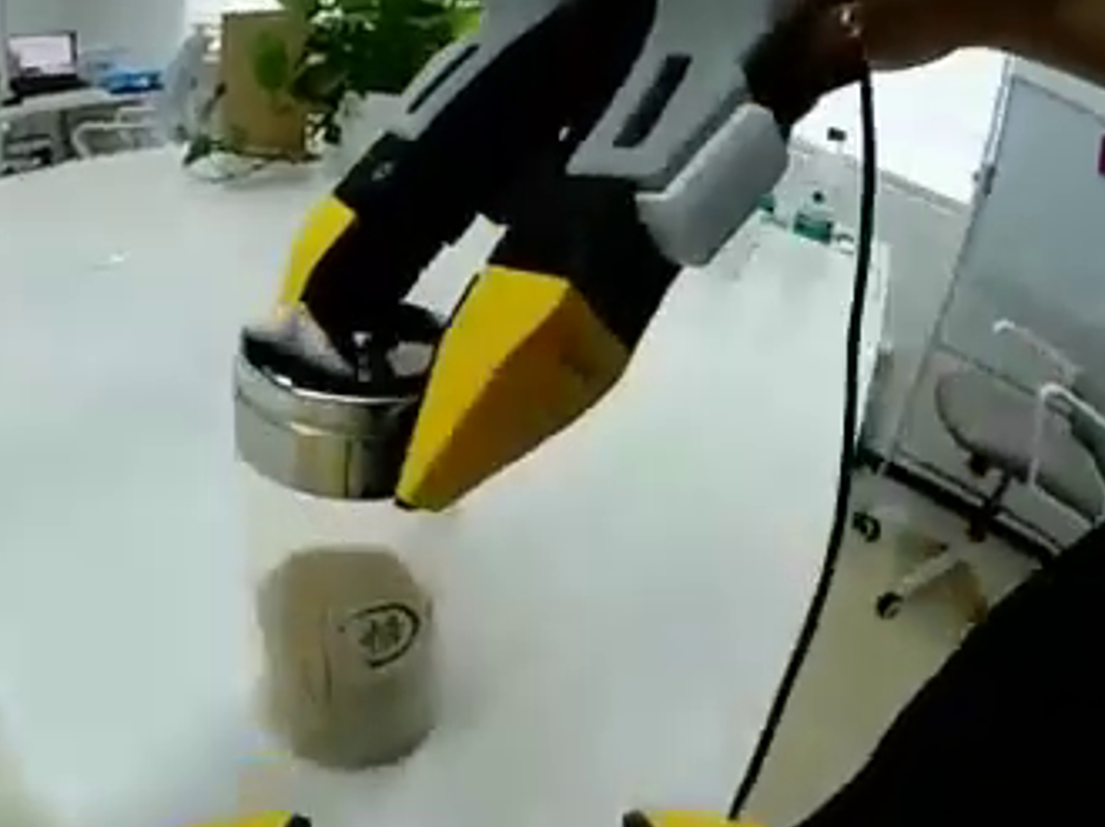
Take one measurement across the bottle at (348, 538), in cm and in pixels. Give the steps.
Actual size ≈ 4.1 cm
Edges: (252, 542), (437, 535)
Apparent size = √((437 − 252)² + (542 − 535)²) = 185 px
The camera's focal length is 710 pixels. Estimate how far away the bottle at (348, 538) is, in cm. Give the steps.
Depth = focal length × actual size / apparent size = 710 × 4.1 / 185 = 15.7 cm
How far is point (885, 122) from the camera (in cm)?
161.7
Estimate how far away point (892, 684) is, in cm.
131.3
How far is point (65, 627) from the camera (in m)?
0.215
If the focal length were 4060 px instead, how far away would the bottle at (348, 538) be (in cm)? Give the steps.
Depth = focal length × actual size / apparent size = 4060 × 4.1 / 185 = 90.0 cm
